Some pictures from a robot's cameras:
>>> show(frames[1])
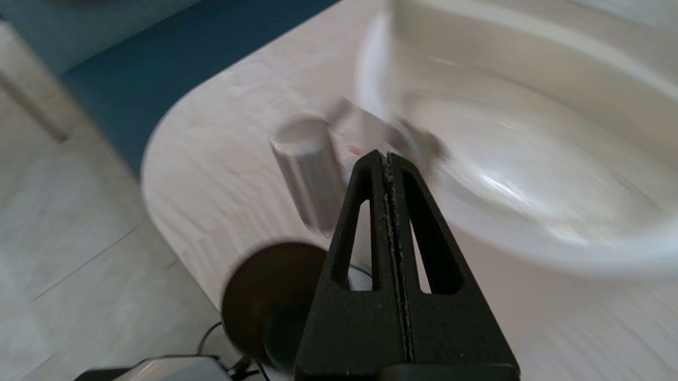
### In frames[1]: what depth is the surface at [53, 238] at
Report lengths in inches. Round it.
Approx. 49 inches.

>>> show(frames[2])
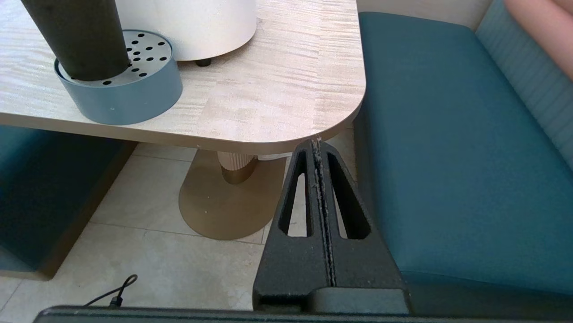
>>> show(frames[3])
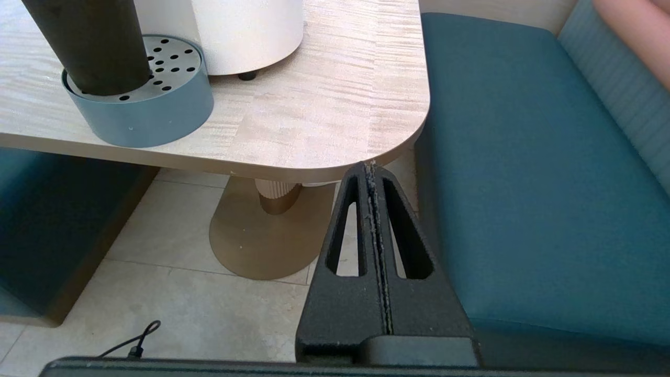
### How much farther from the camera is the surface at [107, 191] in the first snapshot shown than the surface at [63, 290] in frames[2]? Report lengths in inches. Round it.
20 inches.

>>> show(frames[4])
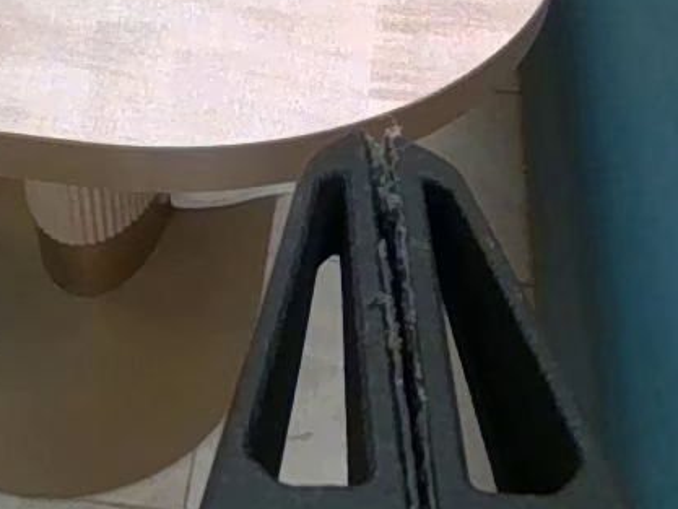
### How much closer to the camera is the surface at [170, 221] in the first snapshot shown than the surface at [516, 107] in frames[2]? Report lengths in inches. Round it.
15 inches.

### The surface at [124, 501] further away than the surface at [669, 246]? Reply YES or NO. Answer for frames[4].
YES.

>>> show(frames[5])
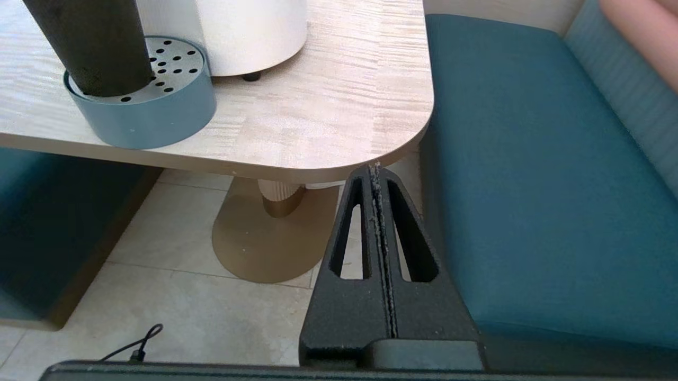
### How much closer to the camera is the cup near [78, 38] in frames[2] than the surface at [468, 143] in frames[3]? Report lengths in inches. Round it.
18 inches.

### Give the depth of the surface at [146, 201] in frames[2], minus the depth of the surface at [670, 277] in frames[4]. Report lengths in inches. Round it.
16 inches.

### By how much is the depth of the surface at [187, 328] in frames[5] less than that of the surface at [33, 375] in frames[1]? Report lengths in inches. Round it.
8 inches.

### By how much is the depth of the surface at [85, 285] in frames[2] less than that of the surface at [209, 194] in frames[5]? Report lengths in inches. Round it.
11 inches.

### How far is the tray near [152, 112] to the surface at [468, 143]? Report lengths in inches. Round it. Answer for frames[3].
Approx. 24 inches.

